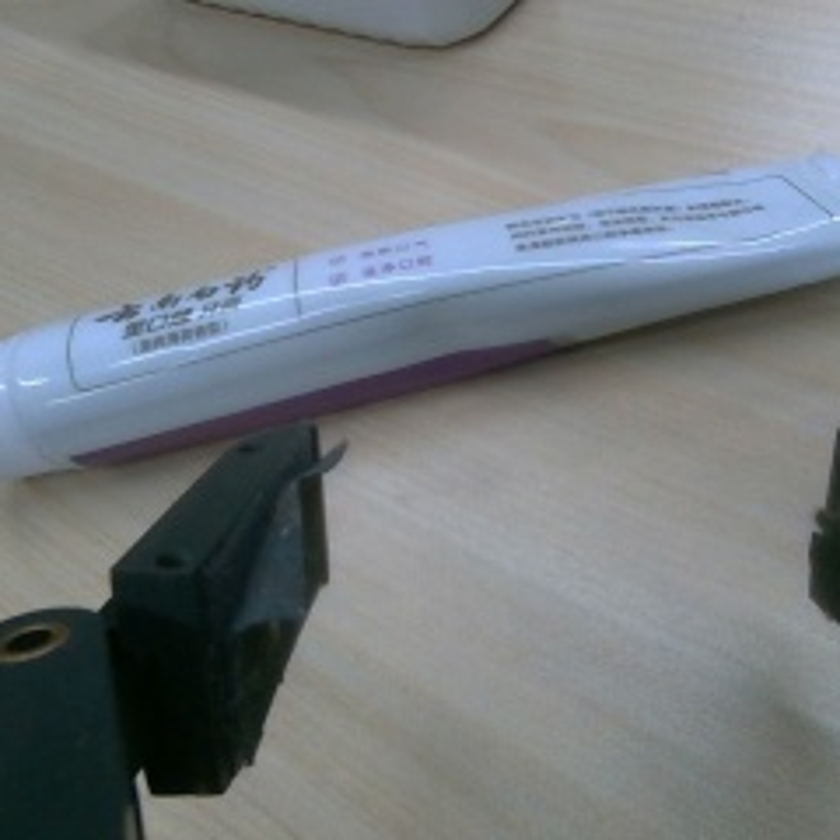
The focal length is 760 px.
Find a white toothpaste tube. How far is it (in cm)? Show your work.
Position in the image: (341, 327)
Edge pixels: (408, 237), (444, 380)
Size in pixels = sqrt((444 - 408)^2 + (380 - 237)^2) = 147 px
True size ≈ 2.9 cm
Depth = focal length * true size / size in pixels = 760 * 2.9 / 147 = 15.0 cm
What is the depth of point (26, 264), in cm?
20.7
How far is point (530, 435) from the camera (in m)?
0.156
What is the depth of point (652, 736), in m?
0.123
